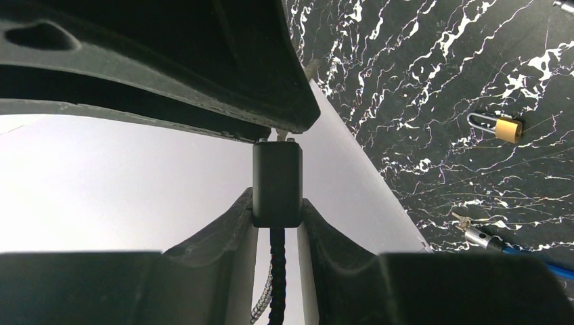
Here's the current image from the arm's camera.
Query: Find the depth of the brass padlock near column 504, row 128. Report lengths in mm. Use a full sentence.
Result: In camera coordinates, the brass padlock near column 504, row 128 has a depth of 381 millimetres.
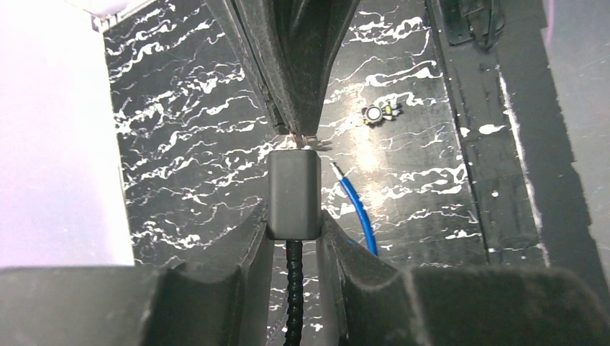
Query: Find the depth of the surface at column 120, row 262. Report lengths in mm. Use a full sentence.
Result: In camera coordinates, the surface at column 120, row 262 has a depth of 695 millimetres.
